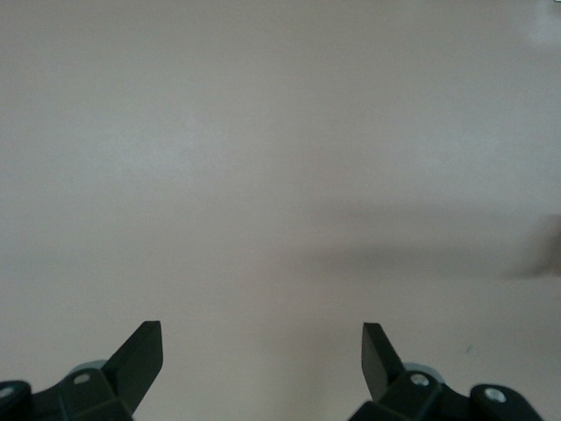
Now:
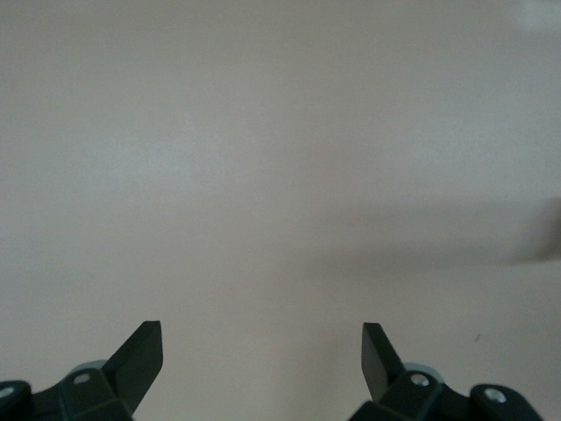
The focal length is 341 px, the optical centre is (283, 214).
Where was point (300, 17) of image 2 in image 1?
[311, 17]
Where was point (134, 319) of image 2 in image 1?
[127, 315]
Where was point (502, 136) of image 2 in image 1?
[507, 149]
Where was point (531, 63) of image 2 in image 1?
[540, 78]
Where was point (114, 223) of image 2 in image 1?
[111, 216]
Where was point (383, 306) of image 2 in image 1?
[378, 313]
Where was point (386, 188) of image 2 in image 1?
[388, 195]
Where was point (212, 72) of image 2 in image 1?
[219, 68]
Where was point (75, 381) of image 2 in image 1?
on the gripper
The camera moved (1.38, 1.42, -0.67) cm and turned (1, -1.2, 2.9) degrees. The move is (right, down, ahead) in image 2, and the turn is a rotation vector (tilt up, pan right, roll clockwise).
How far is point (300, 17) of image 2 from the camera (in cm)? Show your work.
Same point in image 1: (311, 17)
Lens distortion: small
Without the rotation = (311, 17) rotated by (-1, 1.2, -2.9) degrees = (308, 23)
Shift in x = 308 - 300 = 8 px, too small to triangulate
Depth by eye ≈ 59.9 cm
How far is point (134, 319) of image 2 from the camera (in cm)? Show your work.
Same point in image 1: (127, 315)
Lens distortion: small
Without the rotation = (127, 315) rotated by (-1, 1.2, -2.9) degrees = (140, 328)
Shift in y = 328 - 319 = 9 px, too small to triangulate
Depth by eye ≈ 65.1 cm
